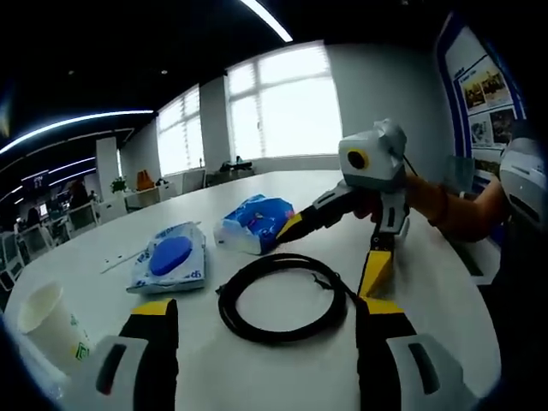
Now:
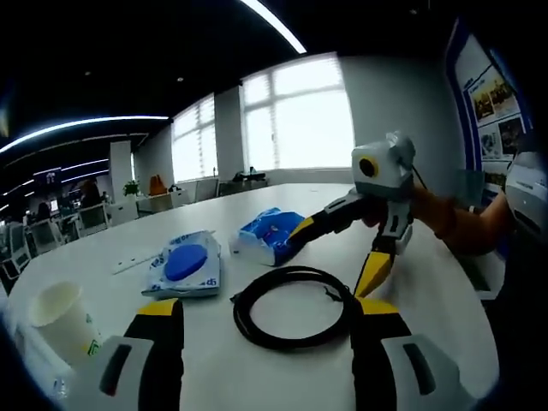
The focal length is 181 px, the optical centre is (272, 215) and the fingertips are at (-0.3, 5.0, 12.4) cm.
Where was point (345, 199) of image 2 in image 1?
[334, 193]
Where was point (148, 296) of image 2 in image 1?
[134, 293]
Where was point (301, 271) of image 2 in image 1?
[288, 258]
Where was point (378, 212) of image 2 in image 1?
[370, 204]
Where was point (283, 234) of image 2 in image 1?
[269, 221]
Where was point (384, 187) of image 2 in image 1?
[375, 180]
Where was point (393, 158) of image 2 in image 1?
[384, 149]
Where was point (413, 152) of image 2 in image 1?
[404, 142]
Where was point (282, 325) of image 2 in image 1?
[270, 317]
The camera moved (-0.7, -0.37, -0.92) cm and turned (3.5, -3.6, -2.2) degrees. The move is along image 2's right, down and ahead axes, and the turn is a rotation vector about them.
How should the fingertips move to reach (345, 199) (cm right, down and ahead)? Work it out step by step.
In image 1: (334, 193)
Lens distortion: small
With the camera's turn undone = (334, 193) rotated by (-3.5, 3.6, 2.2) degrees = (347, 206)
Parallax in y = 206 - 199 = 7 px, too small to triangulate
Depth by eye ≈ 24.5 cm
Right of the camera ≈ 10.5 cm
Down from the camera ≈ -2.2 cm
Offset = (right, down, depth) - fingertips = (10.5, -2.2, 24.5) - (-0.3, 5.0, 12.4) = (10.8, -7.2, 12.1) cm
Between the fingers? no
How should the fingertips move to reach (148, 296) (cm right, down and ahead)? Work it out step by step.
In image 1: (134, 293)
Lens distortion: too large to triangulate
Depth by eye ≈ 17.4 cm
Right of the camera ≈ -15.9 cm
Down from the camera ≈ 10.3 cm
Offset = (right, down, depth) - fingertips = (-15.9, 10.3, 17.4) - (-0.3, 5.0, 12.4) = (-15.6, 5.3, 5.0) cm
Between the fingers? no
